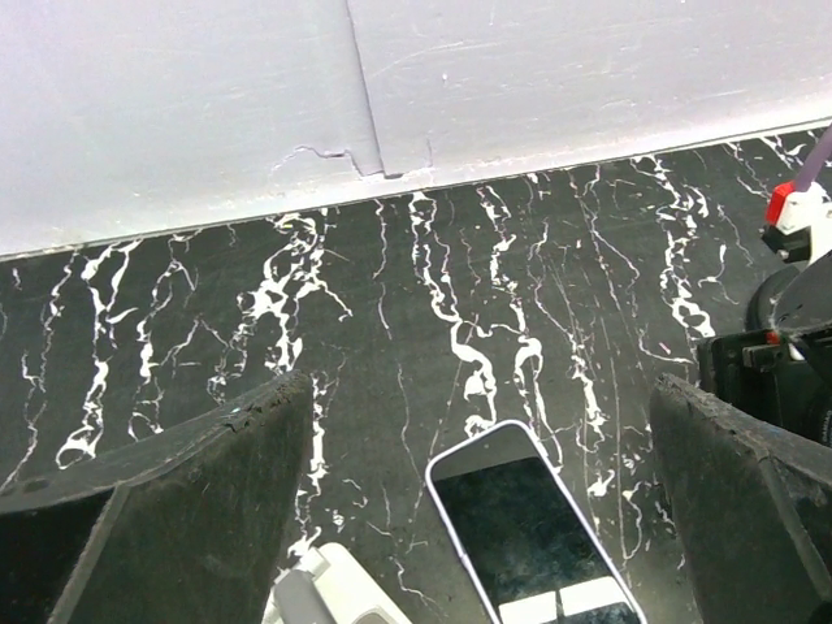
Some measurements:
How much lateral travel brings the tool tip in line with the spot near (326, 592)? 91 mm to the left.
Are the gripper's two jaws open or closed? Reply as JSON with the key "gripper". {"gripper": "open"}
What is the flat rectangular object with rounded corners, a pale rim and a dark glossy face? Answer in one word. Phone
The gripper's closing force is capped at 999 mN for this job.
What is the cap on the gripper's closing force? It is 999 mN.
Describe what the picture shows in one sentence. Two dark gripper jaws reach over a black surface with white marble-like veins, where a phone lies near a partly visible white object, with a pale wall behind and dark equipment at the right.
